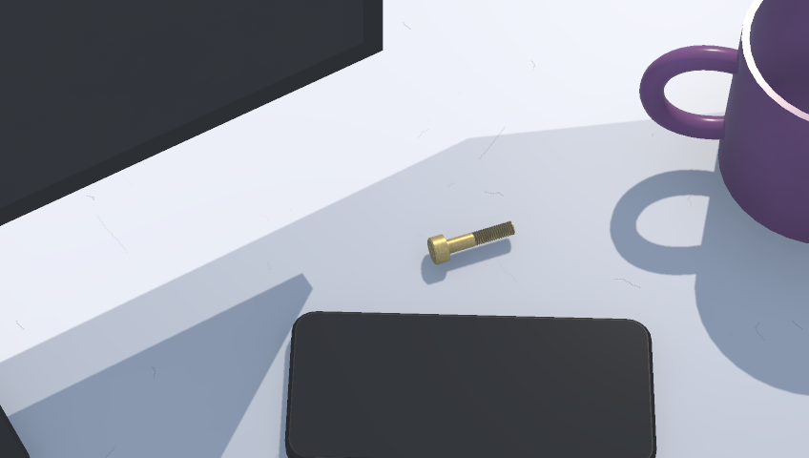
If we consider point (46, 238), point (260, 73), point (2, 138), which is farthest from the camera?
point (46, 238)

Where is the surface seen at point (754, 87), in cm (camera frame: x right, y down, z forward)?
(13.5, -5.5, 88.4)

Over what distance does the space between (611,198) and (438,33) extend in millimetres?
113

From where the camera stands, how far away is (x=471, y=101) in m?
0.969

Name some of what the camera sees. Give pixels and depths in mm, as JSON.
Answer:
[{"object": "phone", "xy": [468, 386], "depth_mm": 879}]

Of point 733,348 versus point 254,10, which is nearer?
point 254,10

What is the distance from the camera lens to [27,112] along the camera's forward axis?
800 millimetres

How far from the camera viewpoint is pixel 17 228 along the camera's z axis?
3.049ft

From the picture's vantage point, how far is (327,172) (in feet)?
3.107

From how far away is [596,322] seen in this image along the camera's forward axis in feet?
2.940

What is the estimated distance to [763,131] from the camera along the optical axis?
893 millimetres

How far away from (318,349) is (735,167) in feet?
0.615

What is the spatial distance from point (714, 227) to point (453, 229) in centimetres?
10.6

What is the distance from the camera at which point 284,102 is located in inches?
38.10

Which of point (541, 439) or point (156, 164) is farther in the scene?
point (156, 164)

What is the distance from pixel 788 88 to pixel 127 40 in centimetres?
31.0

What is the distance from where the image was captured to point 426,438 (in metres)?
0.866

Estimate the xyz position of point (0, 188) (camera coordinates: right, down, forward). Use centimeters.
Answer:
(-14.6, -1.5, 82.4)
